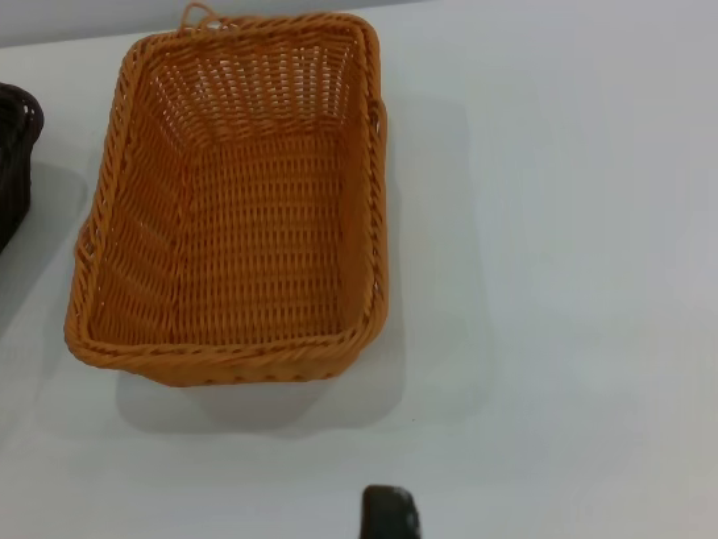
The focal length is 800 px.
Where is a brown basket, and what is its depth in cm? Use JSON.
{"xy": [237, 212], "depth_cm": 59.5}
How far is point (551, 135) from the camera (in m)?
0.595
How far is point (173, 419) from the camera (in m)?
0.521
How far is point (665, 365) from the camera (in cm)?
49.2
